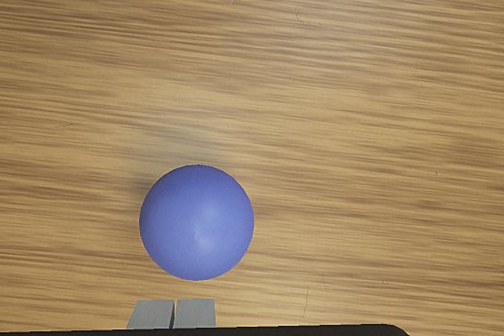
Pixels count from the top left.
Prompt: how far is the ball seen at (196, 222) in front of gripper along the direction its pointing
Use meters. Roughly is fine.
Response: 0.09 meters

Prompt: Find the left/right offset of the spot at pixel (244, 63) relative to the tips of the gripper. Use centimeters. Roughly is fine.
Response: 4 centimeters to the right

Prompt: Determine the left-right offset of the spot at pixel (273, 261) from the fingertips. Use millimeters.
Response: 61 millimeters to the right

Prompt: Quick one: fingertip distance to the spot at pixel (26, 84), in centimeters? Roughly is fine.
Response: 22 centimeters

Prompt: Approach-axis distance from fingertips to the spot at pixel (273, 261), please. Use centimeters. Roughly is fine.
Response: 17 centimeters

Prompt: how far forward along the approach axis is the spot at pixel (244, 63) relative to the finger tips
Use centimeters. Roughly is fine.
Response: 16 centimeters

